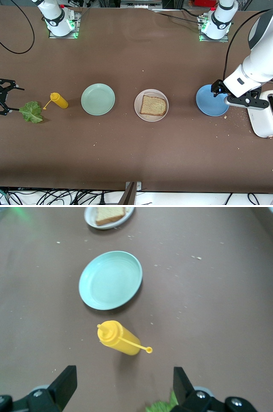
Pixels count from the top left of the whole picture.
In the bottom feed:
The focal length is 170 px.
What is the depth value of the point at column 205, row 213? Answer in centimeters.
51.4 centimeters

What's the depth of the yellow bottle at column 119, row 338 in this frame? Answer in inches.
11.3 inches

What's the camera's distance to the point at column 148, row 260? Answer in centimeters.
50.5 centimeters

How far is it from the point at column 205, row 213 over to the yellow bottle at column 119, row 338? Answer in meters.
0.485 meters

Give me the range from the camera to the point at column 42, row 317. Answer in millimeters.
532 millimeters

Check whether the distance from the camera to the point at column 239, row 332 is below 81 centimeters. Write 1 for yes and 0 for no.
1

